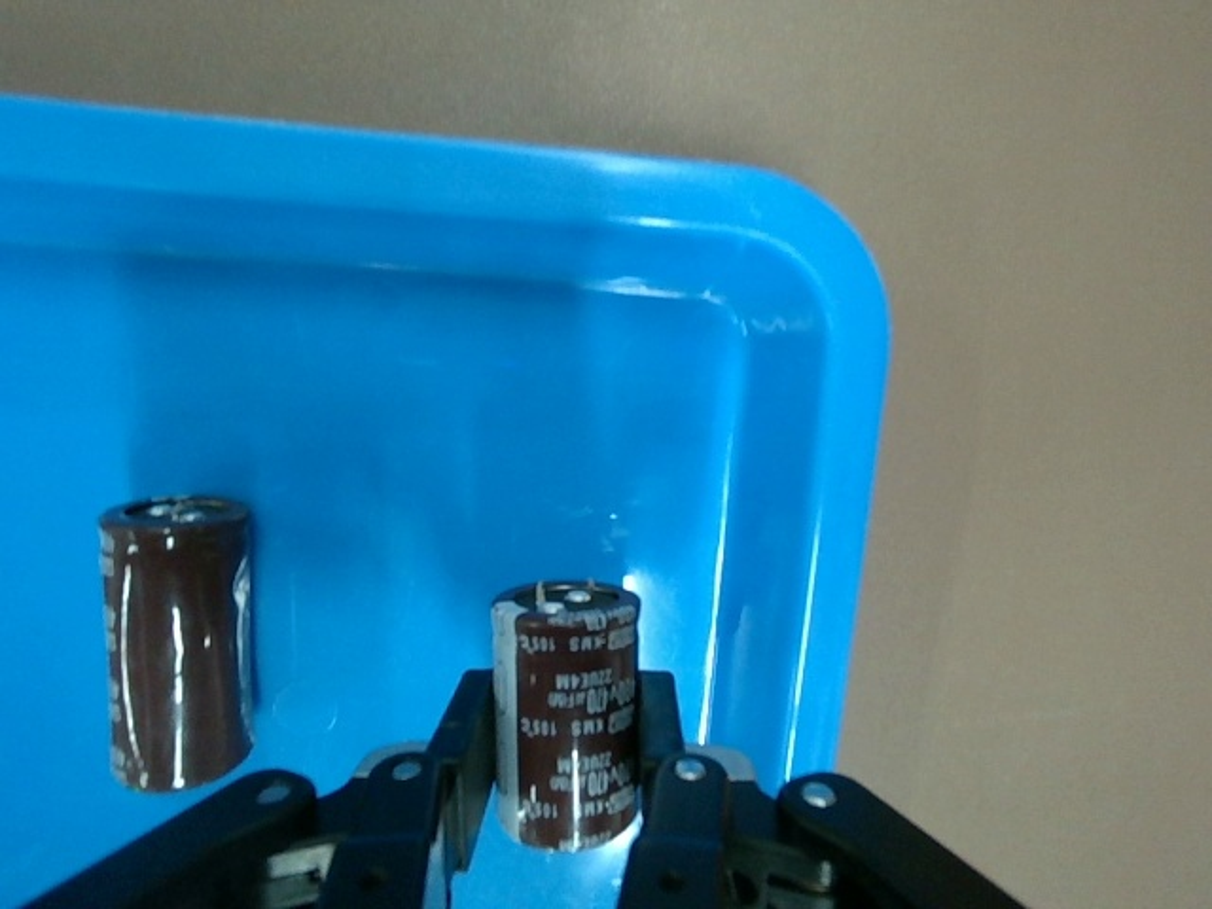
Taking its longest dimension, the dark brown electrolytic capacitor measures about 2.0 inches.
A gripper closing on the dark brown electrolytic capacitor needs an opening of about 1.1 inches.
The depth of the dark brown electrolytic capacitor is 5.3 inches.
